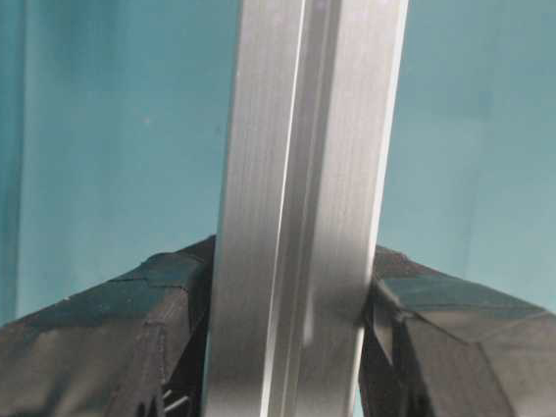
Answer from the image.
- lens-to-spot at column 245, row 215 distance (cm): 11
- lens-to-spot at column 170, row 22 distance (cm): 38
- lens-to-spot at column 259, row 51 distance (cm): 11
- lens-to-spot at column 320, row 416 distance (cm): 12
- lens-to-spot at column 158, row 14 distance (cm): 38
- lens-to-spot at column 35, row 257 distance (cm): 40
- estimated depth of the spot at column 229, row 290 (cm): 12
